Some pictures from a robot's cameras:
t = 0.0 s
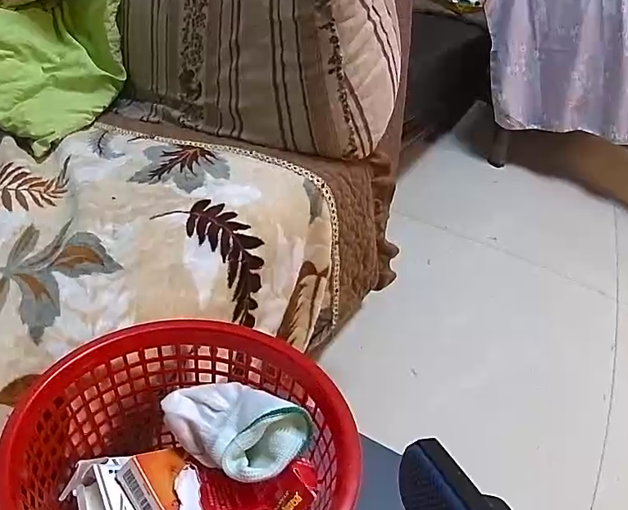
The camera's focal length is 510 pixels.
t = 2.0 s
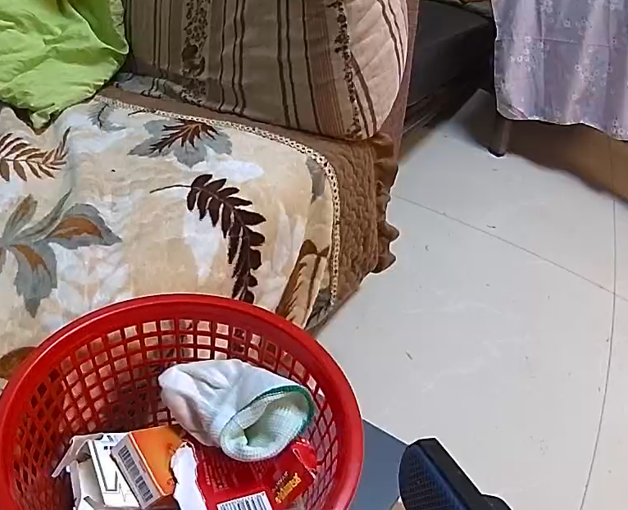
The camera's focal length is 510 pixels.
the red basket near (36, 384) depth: 267mm.
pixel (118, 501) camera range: 260mm.
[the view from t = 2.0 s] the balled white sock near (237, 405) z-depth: 304mm.
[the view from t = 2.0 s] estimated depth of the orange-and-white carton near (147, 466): 269mm.
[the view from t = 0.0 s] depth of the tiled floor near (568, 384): 910mm.
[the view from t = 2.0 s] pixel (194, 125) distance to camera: 598mm.
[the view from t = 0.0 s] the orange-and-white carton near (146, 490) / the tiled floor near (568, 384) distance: 902mm.
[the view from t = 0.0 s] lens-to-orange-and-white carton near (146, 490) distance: 271mm.
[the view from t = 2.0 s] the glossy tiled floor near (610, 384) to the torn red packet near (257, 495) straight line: 924mm.
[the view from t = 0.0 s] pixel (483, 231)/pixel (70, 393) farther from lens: Pixel (483, 231).
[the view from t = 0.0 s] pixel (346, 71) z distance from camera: 555mm.
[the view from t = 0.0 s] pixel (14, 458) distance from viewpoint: 233mm.
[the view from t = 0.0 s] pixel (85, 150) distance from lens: 619mm.
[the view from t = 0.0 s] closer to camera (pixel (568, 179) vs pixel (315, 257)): Pixel (315, 257).
